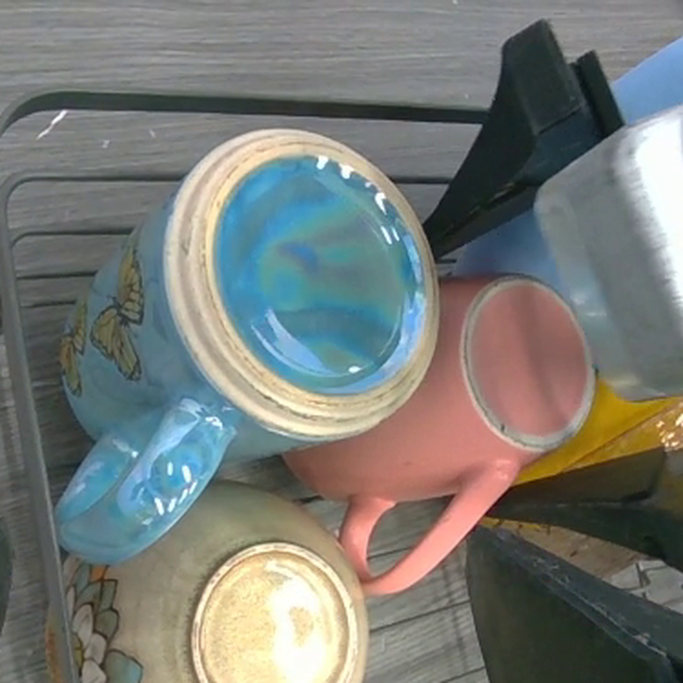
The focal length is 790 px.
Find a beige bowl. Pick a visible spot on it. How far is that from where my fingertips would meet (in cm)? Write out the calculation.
Where the fingertips would meet: pixel (232, 536), depth ≈ 14.9 cm
Beige bowl: pixel (219, 627), depth ≈ 23.5 cm
Ahead = object depth − fingertip depth = 23.5 − 14.9 = 8.6 cm
Right of the fingertips ≈ -0.6 cm
Down from the fingertips ≈ 3.8 cm
Total distance = √(ahead² + right² + down²) = √(8.6² + (-0.6)² + 3.8²) = 9.4 cm
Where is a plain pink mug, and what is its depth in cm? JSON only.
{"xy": [498, 405], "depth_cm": 24.1}
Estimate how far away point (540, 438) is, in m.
0.246
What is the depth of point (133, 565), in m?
0.241
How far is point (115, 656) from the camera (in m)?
0.236
